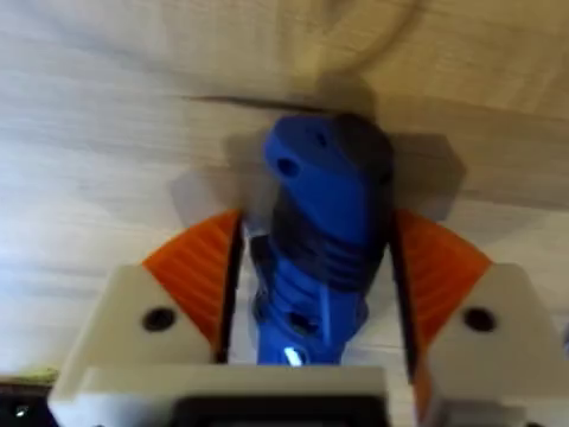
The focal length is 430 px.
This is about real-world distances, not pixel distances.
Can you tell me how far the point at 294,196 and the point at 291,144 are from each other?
0.02 meters

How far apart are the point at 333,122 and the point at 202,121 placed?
5.1cm

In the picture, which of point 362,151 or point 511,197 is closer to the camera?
point 362,151

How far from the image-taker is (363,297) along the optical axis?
19.8cm

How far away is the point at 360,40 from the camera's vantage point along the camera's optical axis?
142 millimetres

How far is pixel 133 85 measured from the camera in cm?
15.8

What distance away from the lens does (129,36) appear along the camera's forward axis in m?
0.14

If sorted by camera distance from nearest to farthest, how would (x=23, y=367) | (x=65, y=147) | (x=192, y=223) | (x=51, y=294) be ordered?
(x=65, y=147)
(x=192, y=223)
(x=51, y=294)
(x=23, y=367)

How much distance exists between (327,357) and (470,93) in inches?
5.25

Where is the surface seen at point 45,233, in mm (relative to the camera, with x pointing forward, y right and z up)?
(216, -115, -9)

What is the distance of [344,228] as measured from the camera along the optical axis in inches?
6.88

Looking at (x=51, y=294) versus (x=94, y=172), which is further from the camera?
(x=51, y=294)

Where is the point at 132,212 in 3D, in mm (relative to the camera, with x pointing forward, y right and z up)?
(205, -70, 0)

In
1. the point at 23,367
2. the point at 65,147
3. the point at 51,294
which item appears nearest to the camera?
the point at 65,147

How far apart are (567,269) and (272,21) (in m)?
0.20

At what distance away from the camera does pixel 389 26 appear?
139mm

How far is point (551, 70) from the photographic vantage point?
0.15m

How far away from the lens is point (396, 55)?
14.5 centimetres

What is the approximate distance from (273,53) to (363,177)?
0.05 m

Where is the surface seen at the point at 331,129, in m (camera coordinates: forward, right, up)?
(0.165, 0.018, 0.032)

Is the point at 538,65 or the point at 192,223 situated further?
the point at 192,223

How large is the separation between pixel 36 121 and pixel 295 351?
0.477 ft

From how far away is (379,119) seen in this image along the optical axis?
0.536ft
